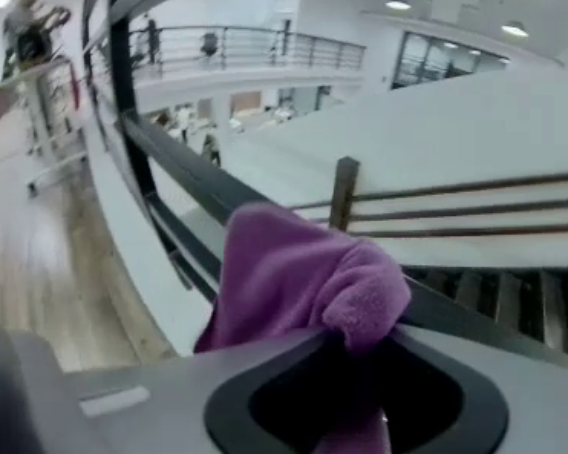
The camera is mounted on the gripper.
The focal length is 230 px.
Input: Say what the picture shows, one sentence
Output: A purple cloth is held up against a dark railing overlooking a bright, multi-level indoor space with stairs.
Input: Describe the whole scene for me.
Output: A gripper with a black-rimmed part at the bottom of the view is holding a purple cloth by a dark railing, with a staircase to the right. Past the railing is an open space with a lower level, and a railed walkway runs across the far side. There's a wood-look floor on the left and lights in the ceiling.
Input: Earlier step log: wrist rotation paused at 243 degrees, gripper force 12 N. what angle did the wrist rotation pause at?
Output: 243 degrees
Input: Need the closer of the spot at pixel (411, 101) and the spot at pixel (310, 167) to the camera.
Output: The spot at pixel (411, 101)
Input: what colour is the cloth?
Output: Purple
